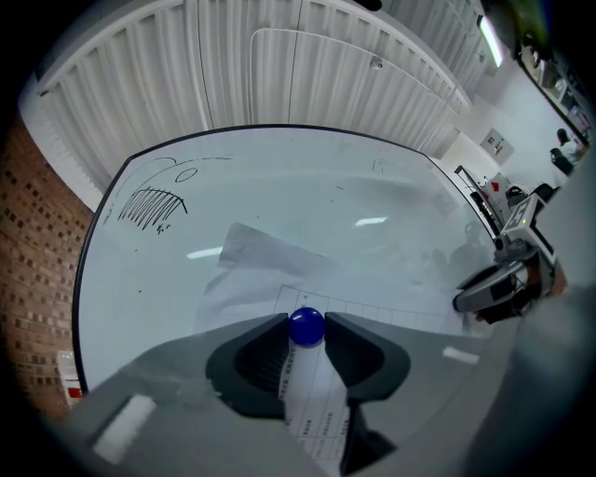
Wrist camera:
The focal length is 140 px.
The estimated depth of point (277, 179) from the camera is 18.0 cm.
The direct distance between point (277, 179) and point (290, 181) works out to 1.7 cm.
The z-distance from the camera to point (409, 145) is 133.2 cm.
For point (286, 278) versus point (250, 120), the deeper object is point (250, 120).
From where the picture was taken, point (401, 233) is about 17.7 cm away.
